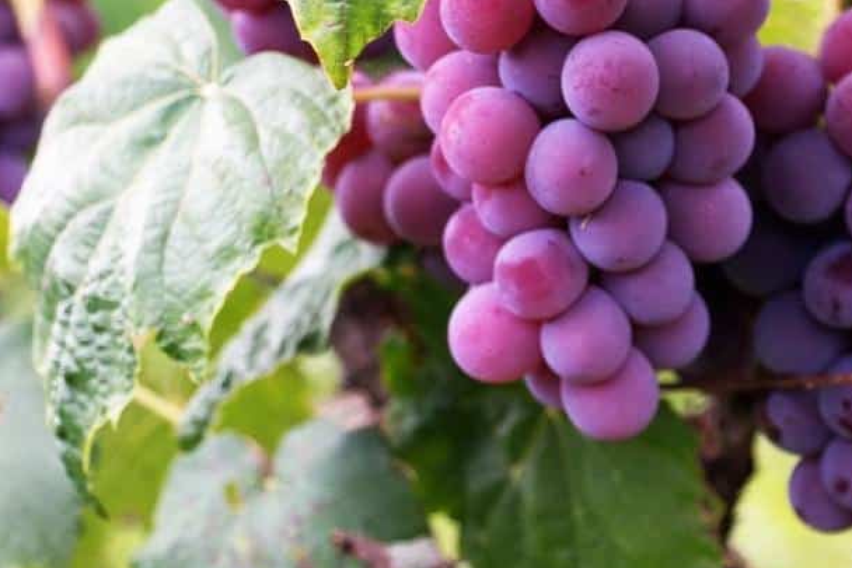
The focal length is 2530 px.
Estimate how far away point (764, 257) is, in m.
0.563
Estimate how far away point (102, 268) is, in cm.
54.3
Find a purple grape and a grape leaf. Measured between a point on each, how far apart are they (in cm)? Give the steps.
Purple grape: at (492, 337), depth ≈ 53.1 cm
Grape leaf: at (159, 201), depth ≈ 54.5 cm
Offset across the image ≈ 7.7 cm
Depth offset = 54.5 - 53.1 = 1.4 cm
Distance = √(offset across the image² + depth offset²) = √(7.7² + 1.4²) = 7.8 cm
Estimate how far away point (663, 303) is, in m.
0.525
